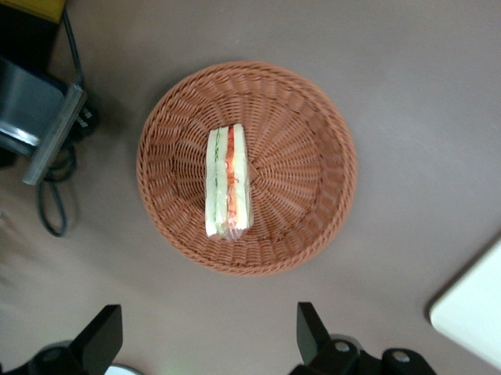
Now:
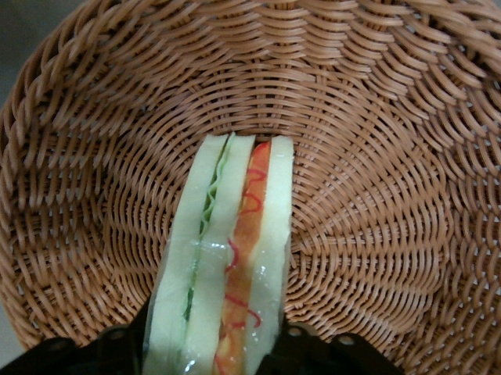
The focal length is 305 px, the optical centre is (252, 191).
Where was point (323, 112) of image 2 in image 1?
[250, 110]
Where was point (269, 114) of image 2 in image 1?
[230, 116]
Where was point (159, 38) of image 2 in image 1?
[184, 102]
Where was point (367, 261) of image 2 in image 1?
[286, 163]
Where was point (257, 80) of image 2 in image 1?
[222, 105]
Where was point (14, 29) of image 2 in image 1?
[124, 111]
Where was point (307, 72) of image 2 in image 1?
[239, 97]
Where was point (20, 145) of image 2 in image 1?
[147, 151]
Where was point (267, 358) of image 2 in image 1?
on the gripper
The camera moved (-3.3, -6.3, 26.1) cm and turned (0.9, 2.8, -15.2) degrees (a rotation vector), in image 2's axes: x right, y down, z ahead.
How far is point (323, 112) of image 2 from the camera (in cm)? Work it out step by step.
In image 1: (250, 110)
Lens distortion: small
With the camera's turn undone = (250, 110) rotated by (-0.9, -2.8, 15.2) degrees = (256, 115)
Disparity in x = 256 − 323 = -67 px
Pixels from centre = 256 − 252 = 4 px
Depth = (focal length × move right − pixels from centre × move ahead) / disparity = (305 × (-3.3) − 4 × 26.1) / (-67) = (-1006.5 − 104.4) / (-67) = -1110.9 / (-67) = 16.6 cm
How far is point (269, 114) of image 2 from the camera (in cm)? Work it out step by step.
In image 1: (230, 116)
Lens distortion: small
With the camera's turn undone = (230, 116) rotated by (-0.9, -2.8, 15.2) degrees = (235, 116)
Disparity in x = 235 − 269 = -34 px
Pixels from centre = 235 − 252 = -17 px
Depth = (focal length × move right − pixels from centre × move ahead) / disparity = (305 × (-3.3) − (-17) × 26.1) / (-34) = (-1006.5 − (-443.7)) / (-34) = -562.8 / (-34) = 16.6 cm
